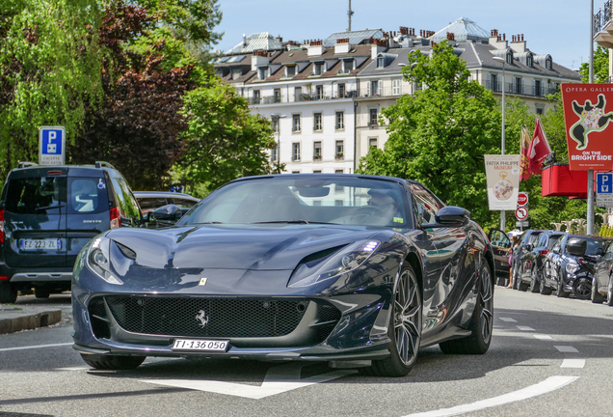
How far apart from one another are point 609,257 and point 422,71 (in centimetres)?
4758

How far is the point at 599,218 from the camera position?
56.1 metres

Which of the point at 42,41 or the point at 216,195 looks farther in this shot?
the point at 42,41

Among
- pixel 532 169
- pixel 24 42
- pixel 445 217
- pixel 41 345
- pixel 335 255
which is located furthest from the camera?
pixel 532 169

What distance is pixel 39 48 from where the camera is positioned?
2241 centimetres

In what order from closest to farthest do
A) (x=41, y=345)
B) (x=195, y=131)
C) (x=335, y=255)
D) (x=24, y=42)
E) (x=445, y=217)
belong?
(x=335, y=255) → (x=445, y=217) → (x=41, y=345) → (x=24, y=42) → (x=195, y=131)

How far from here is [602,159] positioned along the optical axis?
30.1 m

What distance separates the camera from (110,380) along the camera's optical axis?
255 inches

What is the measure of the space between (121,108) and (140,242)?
28.1m

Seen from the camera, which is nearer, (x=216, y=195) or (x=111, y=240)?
(x=111, y=240)

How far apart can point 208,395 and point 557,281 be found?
19698mm

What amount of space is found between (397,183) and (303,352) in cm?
206

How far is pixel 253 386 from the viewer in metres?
6.21

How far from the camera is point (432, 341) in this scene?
759 cm

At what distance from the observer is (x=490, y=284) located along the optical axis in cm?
921

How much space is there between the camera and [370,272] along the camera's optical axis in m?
6.36

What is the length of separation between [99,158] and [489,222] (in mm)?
36759

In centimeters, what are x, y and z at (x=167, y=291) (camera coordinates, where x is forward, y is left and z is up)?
(625, 82, -49)

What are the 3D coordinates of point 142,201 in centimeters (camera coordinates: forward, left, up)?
(2425, 376, 17)

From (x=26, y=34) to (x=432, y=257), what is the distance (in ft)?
59.0

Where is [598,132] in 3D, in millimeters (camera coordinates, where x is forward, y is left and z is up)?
(29781, -8200, 2128)

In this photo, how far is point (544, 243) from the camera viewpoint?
27188 mm
